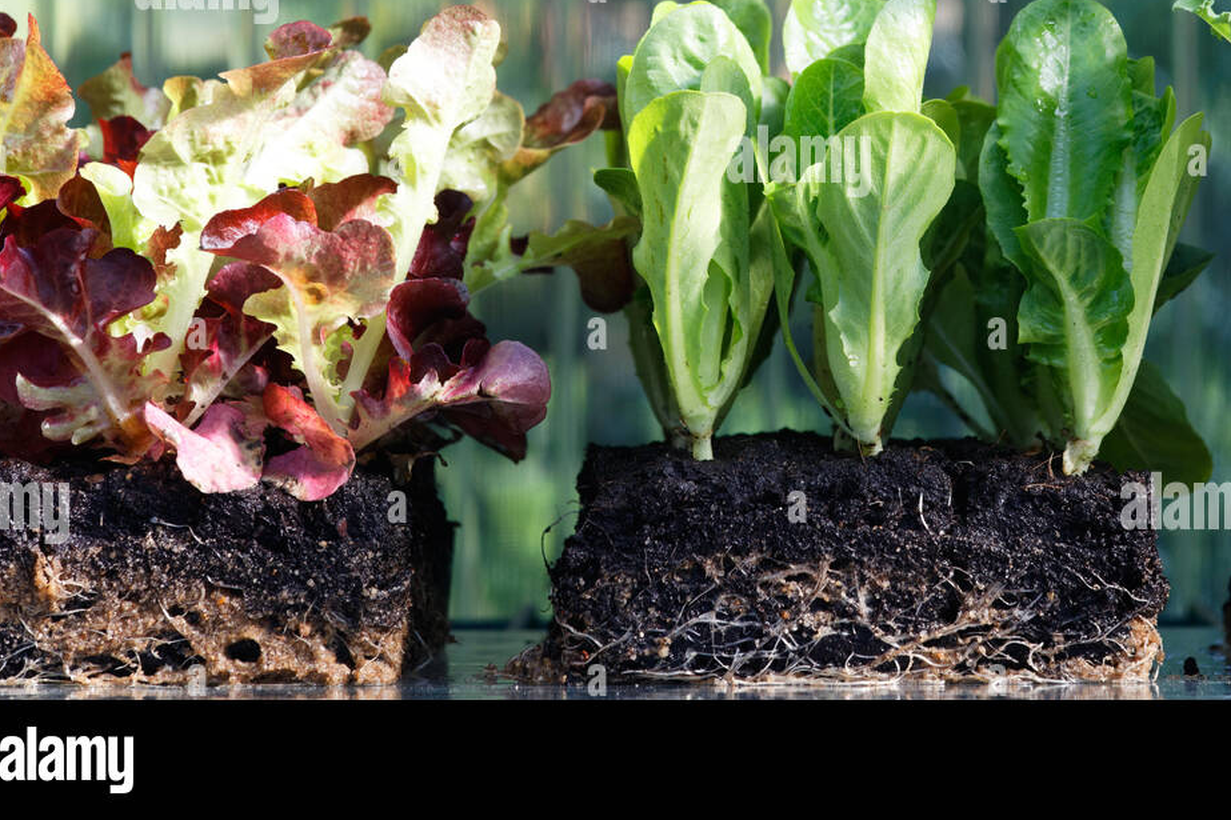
- the green leaf at pixel 699,250 real width: 1 inch
- the soil block at pixel 851,567 size along longest axis: 4 inches
- real length of the green leaf at pixel 699,250: 3 inches
- camera range to the green lettuce seedling at pixel 1083,203: 16 inches
- distance from the green leaf at pixel 699,250 to the green lettuce seedling at pixel 1083,203: 3 inches
